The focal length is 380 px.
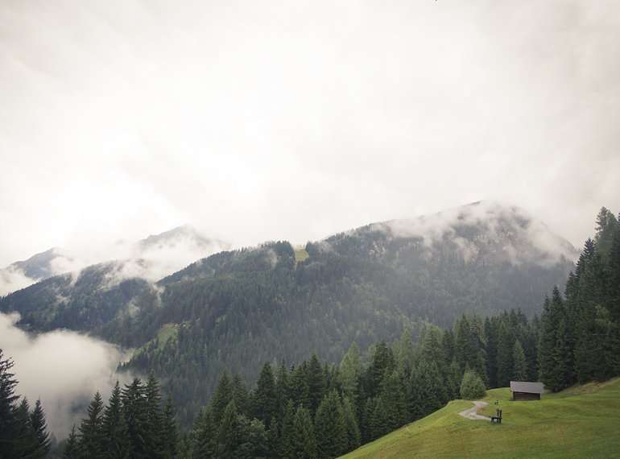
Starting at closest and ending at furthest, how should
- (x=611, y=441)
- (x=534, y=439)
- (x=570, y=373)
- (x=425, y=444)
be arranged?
1. (x=611, y=441)
2. (x=534, y=439)
3. (x=425, y=444)
4. (x=570, y=373)

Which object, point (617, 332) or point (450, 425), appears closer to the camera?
point (450, 425)

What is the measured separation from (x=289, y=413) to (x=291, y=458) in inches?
306

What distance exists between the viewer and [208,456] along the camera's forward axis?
71375mm

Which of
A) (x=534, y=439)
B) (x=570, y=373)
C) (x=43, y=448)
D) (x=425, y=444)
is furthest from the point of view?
(x=570, y=373)

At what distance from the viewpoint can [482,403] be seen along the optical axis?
68.9 m

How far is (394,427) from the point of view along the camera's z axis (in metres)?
79.5

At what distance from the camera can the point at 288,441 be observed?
238 feet

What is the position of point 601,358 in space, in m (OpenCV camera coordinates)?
(51.63, 22.92, 66.62)

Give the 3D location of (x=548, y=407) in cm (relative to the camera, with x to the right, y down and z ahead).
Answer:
(3200, 2379, 5034)

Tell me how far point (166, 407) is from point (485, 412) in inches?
2172

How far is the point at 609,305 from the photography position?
7012 cm

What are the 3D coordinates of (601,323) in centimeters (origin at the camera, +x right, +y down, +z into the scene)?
(5317, 1714, 6862)

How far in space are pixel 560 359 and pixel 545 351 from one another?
361cm

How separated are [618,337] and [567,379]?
15558mm

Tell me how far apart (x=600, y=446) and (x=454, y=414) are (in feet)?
100

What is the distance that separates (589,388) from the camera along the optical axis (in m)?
65.9

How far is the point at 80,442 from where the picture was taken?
167ft

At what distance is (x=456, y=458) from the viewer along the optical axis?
39500 millimetres

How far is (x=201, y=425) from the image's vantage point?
77562 mm

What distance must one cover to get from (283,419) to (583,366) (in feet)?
195

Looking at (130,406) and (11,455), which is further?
(130,406)

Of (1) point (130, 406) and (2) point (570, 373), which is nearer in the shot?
(1) point (130, 406)
